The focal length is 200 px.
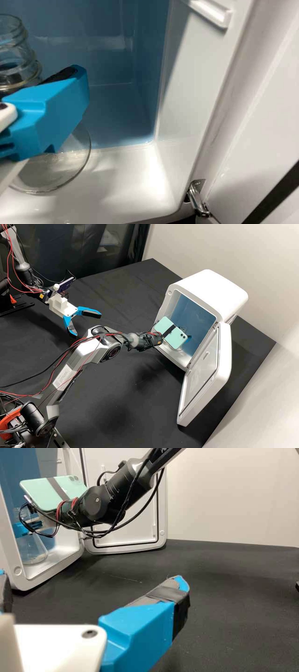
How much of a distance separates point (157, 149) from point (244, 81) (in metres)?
0.149

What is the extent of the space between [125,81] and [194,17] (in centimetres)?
21.9

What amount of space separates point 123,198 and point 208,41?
0.157m

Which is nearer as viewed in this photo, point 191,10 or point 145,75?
point 191,10

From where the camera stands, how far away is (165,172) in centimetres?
20.3

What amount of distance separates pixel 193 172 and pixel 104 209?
92 millimetres

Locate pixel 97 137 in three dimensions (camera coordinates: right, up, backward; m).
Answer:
(-0.060, -0.031, -0.246)

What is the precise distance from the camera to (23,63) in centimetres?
12.9

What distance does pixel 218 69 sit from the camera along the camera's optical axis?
100mm

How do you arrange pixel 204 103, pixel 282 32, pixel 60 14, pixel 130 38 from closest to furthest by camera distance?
pixel 282 32 < pixel 204 103 < pixel 60 14 < pixel 130 38

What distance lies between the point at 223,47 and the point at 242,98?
1.09 inches

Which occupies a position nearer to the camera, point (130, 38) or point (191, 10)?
point (191, 10)

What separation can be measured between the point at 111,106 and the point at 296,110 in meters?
0.235

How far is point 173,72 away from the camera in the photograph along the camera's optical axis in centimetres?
16.1

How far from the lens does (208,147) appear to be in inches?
5.15

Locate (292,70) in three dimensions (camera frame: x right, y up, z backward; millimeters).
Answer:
(56, 16, -80)

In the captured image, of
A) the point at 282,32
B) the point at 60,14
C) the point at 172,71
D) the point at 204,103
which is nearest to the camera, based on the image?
the point at 282,32

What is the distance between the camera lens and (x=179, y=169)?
168mm

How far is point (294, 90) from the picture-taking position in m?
0.082

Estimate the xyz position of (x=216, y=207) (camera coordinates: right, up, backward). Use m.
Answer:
(0.049, -0.068, -0.147)

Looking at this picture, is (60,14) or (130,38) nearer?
(60,14)

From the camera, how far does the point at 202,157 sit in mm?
137

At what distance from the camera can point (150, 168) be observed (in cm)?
21.9
